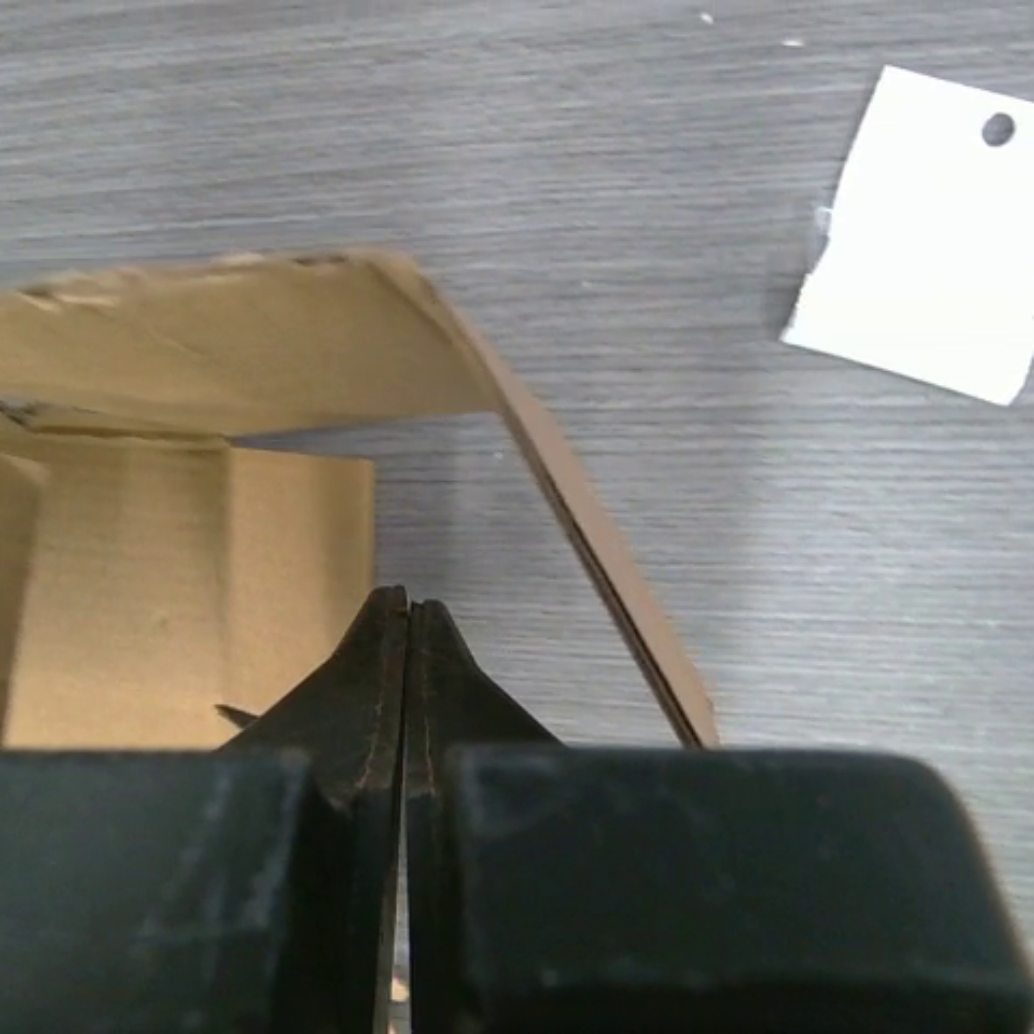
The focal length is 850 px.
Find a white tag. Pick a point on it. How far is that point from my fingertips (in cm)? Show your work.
Where the fingertips would meet: pixel (405, 618), depth ≈ 14.9 cm
White tag: pixel (957, 220), depth ≈ 19.6 cm
Ahead = object depth − fingertip depth = 19.6 − 14.9 = 4.7 cm
Right of the fingertips ≈ 12.9 cm
Down from the fingertips ≈ -8.7 cm
Distance = √(ahead² + right² + down²) = √(4.7² + 12.9² + (-8.7)²) = 16.3 cm
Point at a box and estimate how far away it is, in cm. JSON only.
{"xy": [65, 528], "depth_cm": 24.2}
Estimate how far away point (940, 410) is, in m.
0.201
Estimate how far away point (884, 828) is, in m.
0.033
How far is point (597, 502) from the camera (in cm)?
21.4
